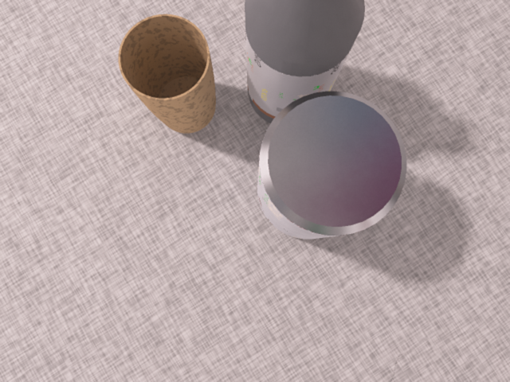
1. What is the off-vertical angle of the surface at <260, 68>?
0°
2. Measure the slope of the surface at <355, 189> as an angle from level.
0°
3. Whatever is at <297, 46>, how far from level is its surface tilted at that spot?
60°
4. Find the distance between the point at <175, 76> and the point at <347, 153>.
17.0 centimetres
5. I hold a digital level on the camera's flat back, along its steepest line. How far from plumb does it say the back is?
82°
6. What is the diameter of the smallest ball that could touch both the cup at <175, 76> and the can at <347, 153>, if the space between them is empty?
5.0 centimetres
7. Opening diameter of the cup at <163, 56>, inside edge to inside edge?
5.0 centimetres
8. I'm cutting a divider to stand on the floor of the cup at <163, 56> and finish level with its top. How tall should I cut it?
7.8 centimetres
